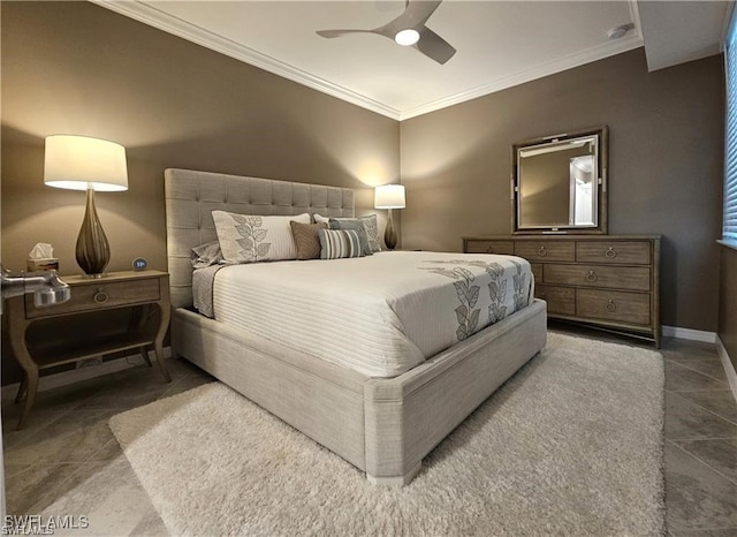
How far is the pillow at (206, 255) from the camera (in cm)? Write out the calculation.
Edge pixels: (191, 259), (221, 252)
Real span: about 23.7 cm
Span in pixels = sqrt((221 - 191)^2 + (259 - 252)^2) = 31 px
Focal length: about 350 px
Depth = focal length * real span / span in pixels = 350 * 23.7 / 31 = 267.6 cm
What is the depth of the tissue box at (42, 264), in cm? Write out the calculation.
Edge pixels: (26, 265), (59, 264)
Real span: about 17.7 cm
Span in pixels = sqrt((59 - 26)^2 + (265 - 264)^2) = 33 px
Depth = focal length * real span / span in pixels = 350 * 17.7 / 33 = 187.7 cm
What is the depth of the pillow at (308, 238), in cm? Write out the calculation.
Edge pixels: (308, 223), (308, 260)
Real span: about 28.9 cm
Span in pixels = 260 - 223 = 37 px
Depth = focal length * real span / span in pixels = 350 * 28.9 / 37 = 273.4 cm
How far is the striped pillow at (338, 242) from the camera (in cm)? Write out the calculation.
Edge pixels: (320, 245), (362, 245)
Real span: about 34.5 cm
Span in pixels = 362 - 320 = 42 px
Depth = focal length * real span / span in pixels = 350 * 34.5 / 42 = 287.5 cm
